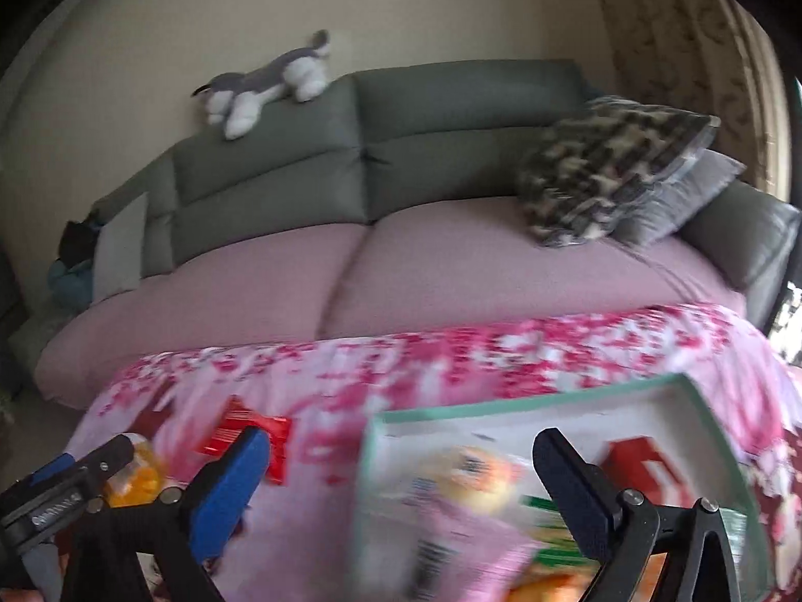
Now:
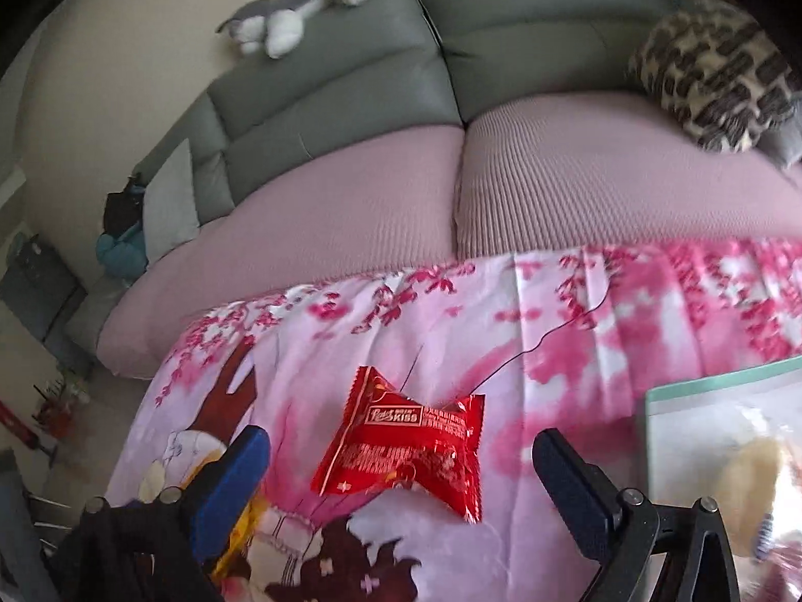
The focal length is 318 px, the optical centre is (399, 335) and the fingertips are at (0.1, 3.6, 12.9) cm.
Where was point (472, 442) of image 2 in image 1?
[282, 439]
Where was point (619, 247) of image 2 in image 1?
[421, 333]
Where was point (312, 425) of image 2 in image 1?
[203, 432]
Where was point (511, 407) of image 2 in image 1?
[310, 426]
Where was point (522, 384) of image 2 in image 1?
[318, 413]
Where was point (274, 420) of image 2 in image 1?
[182, 428]
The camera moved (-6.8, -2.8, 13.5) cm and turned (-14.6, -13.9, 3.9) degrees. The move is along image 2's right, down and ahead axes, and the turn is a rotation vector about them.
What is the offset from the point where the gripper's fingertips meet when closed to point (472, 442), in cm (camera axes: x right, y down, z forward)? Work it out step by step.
Match in image 1: (282, 439)
Lens distortion: too large to triangulate
Depth by eye ≈ 14.9 cm
Right of the camera ≈ 3.6 cm
Down from the camera ≈ 5.3 cm
From the fingertips = (right, down, depth) − fingertips = (3.6, 5.3, 14.9) − (0.1, 3.6, 12.9) = (3.5, 1.7, 2.0) cm
Would closing now pinch that exact spot? no
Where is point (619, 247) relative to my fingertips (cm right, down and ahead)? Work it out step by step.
Match in image 1: (421, 333)
Lens distortion: too large to triangulate
Depth by eye ≈ 20.2 cm
Right of the camera ≈ 17.7 cm
Down from the camera ≈ -7.1 cm
From the fingertips = (right, down, depth) − fingertips = (17.7, -7.1, 20.2) − (0.1, 3.6, 12.9) = (17.6, -10.7, 7.3) cm
Would closing now pinch that exact spot? no
